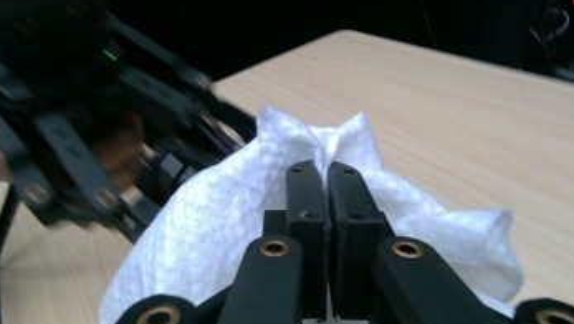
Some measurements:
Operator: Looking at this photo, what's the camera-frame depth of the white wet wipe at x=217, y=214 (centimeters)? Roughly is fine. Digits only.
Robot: 10
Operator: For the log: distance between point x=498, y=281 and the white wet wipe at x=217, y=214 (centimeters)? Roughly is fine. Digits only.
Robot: 8
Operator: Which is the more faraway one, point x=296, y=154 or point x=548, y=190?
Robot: point x=548, y=190
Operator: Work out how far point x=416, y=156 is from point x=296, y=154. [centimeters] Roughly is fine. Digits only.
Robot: 27
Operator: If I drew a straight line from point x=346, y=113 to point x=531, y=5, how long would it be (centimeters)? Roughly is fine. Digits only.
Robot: 145
